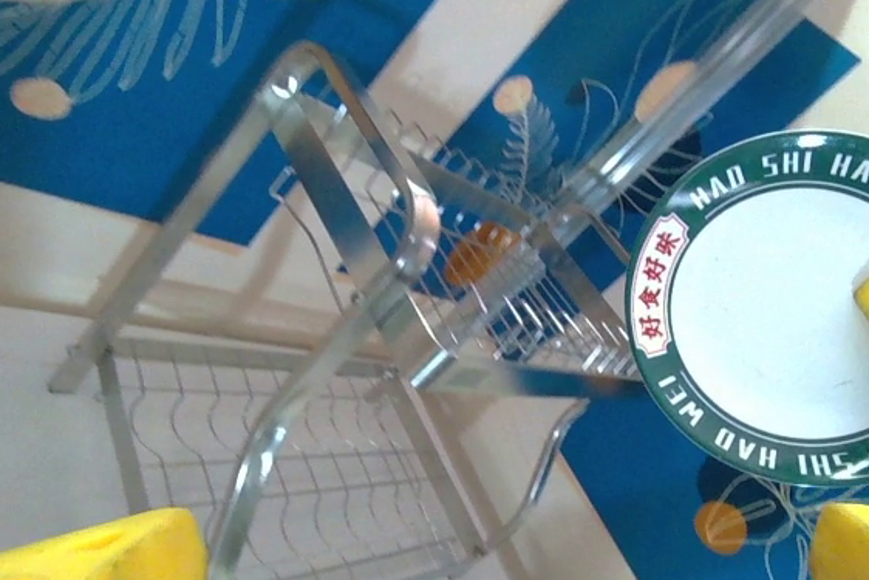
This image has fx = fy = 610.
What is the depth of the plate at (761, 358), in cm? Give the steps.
Physical size ≈ 17.6 cm
Opposite edges: (763, 474), (839, 133)
Size in the image = √((839 − 763)² + (474 − 133)²) = 349 px
Distance = focal length × physical size ÷ size in the image = 610 × 17.6 ÷ 349 = 30.8 cm
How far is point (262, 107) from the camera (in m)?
0.425
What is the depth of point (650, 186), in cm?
85.5
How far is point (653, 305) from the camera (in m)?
0.324
